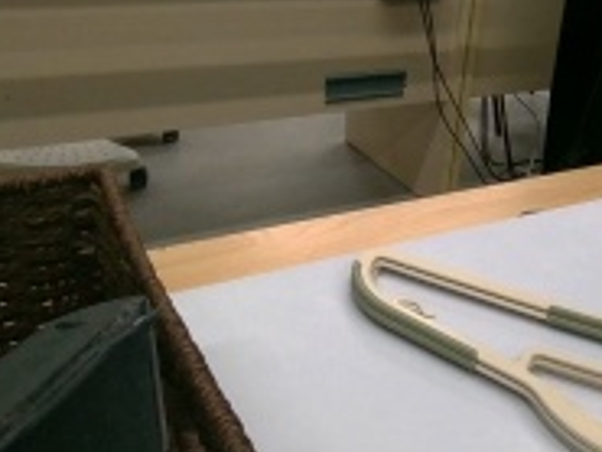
How much more distant from the viewpoint is the spot at [131, 199] than the spot at [375, 212]?
About 4.4 ft.
Distance from camera: which is greater, the spot at [301, 95] or the spot at [479, 242]?
The spot at [301, 95].
Taking the spot at [1, 40] as the closer one, how much farther is the spot at [281, 190]?
About 2.2 ft.
Depth of the spot at [558, 8] from the viewer?
About 5.8 ft.
Estimate the real-world distance between the spot at [479, 242] and the spot at [301, 95].
About 3.8 ft.
